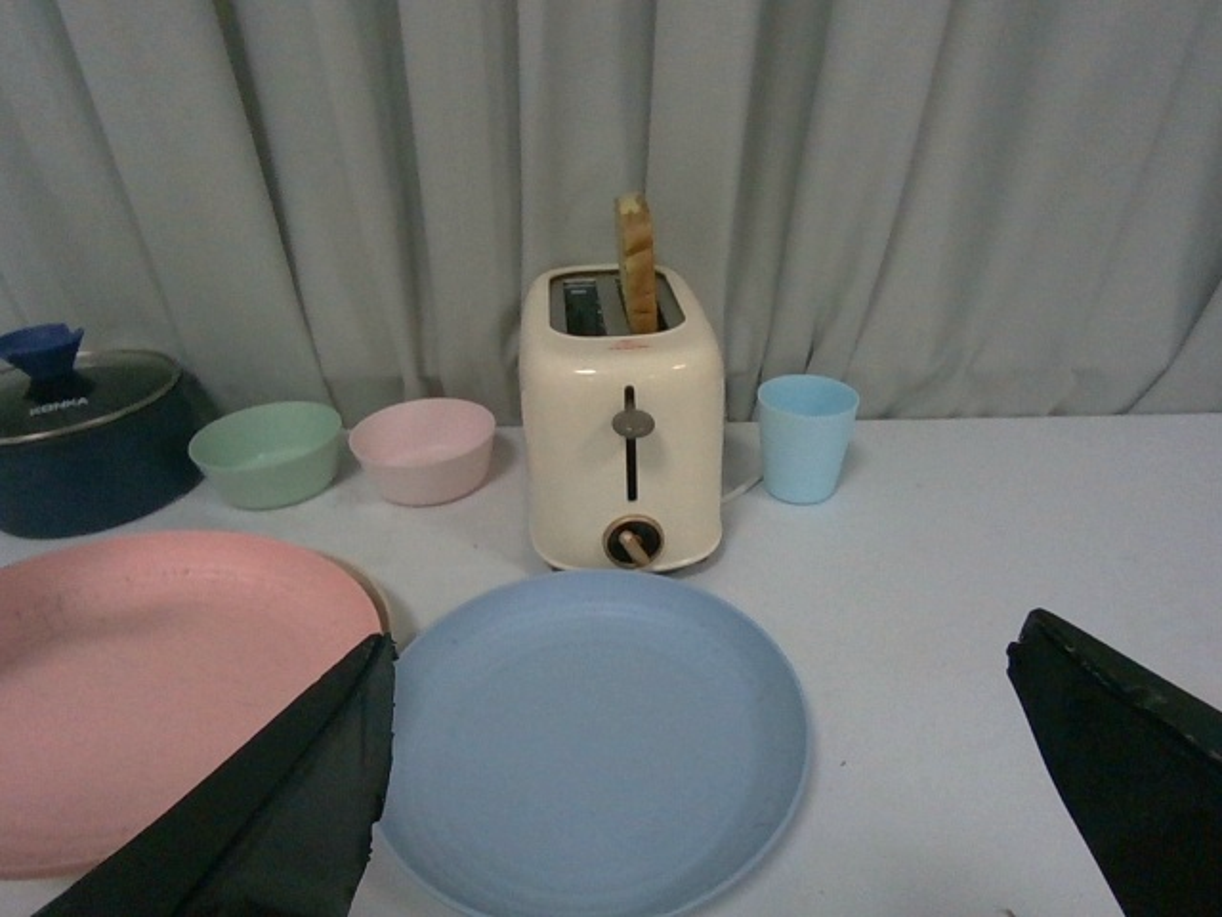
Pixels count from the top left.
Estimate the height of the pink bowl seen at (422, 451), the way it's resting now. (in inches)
1.7
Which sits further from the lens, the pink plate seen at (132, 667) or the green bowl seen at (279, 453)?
green bowl
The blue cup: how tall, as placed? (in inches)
3.3
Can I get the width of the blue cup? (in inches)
2.7
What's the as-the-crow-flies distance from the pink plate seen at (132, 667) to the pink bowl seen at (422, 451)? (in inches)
11.3
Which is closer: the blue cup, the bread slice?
bread slice
